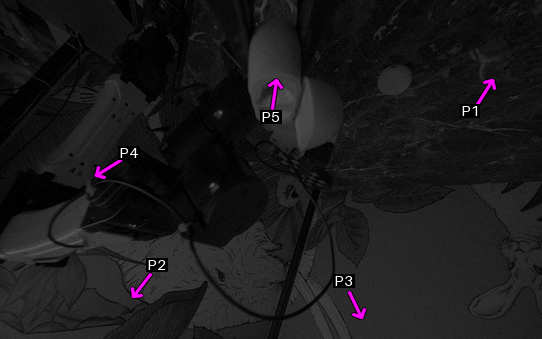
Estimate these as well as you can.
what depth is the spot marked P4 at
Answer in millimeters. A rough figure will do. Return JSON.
{"value_mm": 165}
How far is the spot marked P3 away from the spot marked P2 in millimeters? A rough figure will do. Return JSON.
{"value_mm": 716}
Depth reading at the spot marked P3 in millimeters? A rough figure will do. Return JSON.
{"value_mm": 597}
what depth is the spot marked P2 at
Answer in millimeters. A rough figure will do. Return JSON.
{"value_mm": 593}
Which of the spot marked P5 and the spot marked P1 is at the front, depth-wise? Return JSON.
{"value": "spot marked P5"}
